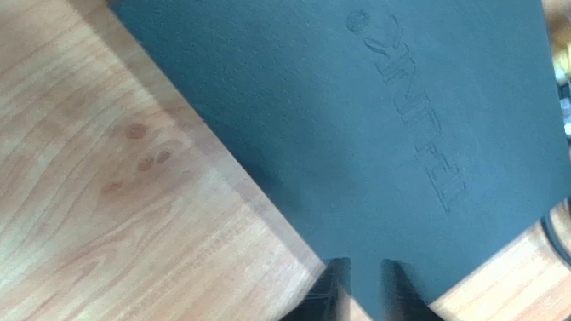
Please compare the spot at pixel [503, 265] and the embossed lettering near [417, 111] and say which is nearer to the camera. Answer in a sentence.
Between the spot at pixel [503, 265] and the embossed lettering near [417, 111], the one more in the foreground is the embossed lettering near [417, 111].

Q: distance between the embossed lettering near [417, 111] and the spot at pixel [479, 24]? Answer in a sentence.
The embossed lettering near [417, 111] and the spot at pixel [479, 24] are 3.0 centimeters apart.

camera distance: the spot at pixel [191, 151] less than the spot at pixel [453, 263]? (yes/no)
yes

